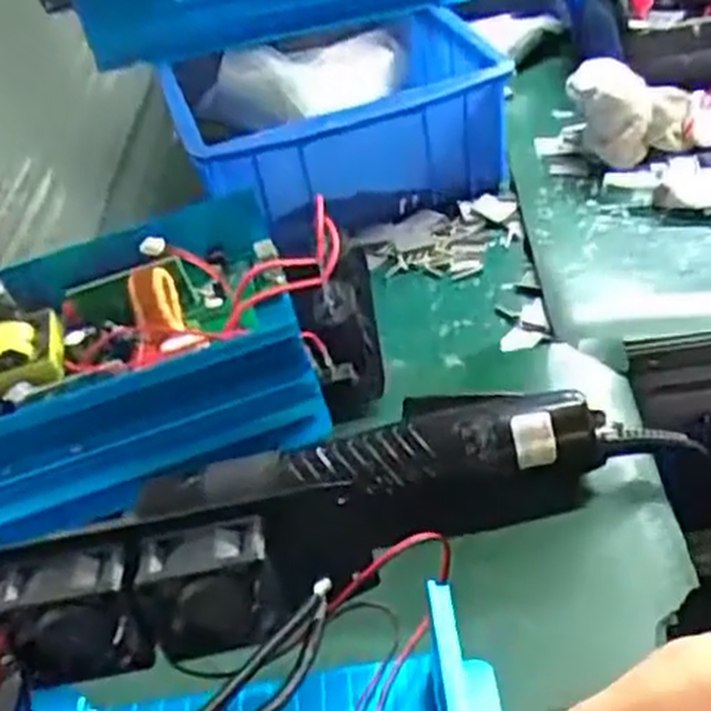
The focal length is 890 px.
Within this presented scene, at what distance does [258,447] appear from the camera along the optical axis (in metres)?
0.435

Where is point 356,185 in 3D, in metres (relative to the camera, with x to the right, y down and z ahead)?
(0.001, -0.101, 0.534)

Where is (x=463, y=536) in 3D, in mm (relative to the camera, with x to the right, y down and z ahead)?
(46, 77, 371)

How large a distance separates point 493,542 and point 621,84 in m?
0.337

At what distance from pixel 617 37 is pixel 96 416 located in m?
0.433

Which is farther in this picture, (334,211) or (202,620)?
(334,211)

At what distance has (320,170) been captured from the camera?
1.705 ft

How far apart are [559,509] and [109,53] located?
1.368 ft

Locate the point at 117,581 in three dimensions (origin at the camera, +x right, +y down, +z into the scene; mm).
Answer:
(-70, 67, 266)

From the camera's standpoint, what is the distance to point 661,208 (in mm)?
526

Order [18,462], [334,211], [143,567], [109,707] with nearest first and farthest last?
[143,567] → [109,707] → [18,462] → [334,211]

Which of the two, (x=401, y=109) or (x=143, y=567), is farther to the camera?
(x=401, y=109)

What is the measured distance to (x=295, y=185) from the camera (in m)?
0.523

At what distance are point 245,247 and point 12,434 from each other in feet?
0.563

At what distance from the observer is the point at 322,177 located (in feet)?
1.718

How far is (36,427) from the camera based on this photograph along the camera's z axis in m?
0.393

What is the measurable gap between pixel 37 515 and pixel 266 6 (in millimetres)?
350

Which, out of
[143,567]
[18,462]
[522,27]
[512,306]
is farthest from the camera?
[522,27]

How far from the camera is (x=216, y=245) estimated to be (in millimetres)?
506

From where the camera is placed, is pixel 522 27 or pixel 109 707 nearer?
pixel 109 707

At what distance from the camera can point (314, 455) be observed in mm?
373

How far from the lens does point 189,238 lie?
1.648 feet

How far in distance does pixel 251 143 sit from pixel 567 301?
19.4 cm
